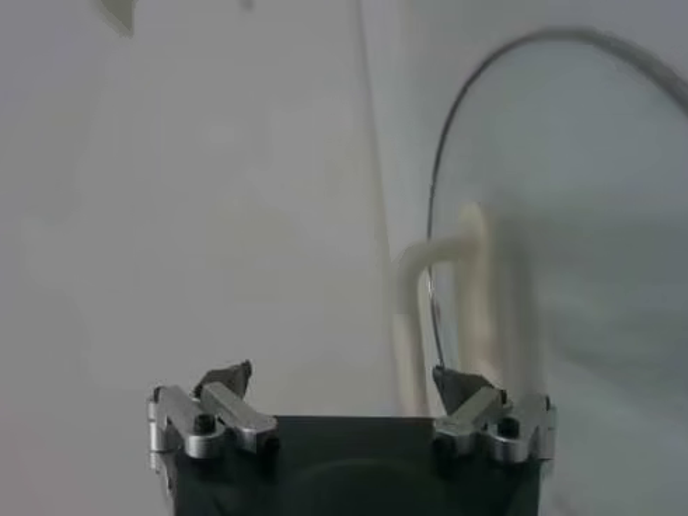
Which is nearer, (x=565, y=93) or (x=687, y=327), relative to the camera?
(x=687, y=327)

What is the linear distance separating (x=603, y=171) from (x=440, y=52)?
17.0cm

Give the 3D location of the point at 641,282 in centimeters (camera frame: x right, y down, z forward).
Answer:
(10.9, 0.9, 17.2)

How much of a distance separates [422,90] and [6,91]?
0.455m

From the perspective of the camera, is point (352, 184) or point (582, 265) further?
point (352, 184)

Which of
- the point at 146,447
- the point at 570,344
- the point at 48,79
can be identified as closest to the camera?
the point at 570,344

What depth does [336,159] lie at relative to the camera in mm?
538

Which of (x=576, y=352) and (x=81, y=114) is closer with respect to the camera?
(x=576, y=352)

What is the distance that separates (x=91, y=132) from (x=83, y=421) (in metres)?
0.340

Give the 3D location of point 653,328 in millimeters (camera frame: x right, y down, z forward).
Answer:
(112, 26, 170)

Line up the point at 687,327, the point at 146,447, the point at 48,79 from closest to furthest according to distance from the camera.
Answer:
the point at 687,327, the point at 48,79, the point at 146,447

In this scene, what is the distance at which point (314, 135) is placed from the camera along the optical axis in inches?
20.96

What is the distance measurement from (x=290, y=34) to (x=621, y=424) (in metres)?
0.489

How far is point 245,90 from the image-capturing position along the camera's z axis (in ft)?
1.702

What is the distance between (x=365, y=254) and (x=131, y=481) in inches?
15.75

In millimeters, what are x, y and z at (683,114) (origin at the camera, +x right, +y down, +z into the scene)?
(106, -45, 147)

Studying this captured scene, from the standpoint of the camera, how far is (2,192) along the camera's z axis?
49.9 centimetres

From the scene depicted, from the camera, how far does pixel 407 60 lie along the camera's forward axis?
381 millimetres

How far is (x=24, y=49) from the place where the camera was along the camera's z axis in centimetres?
48.7

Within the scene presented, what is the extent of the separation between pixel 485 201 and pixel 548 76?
8.6 centimetres

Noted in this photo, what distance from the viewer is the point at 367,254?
1.816 feet

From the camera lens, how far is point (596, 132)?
183 millimetres

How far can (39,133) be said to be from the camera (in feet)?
1.634
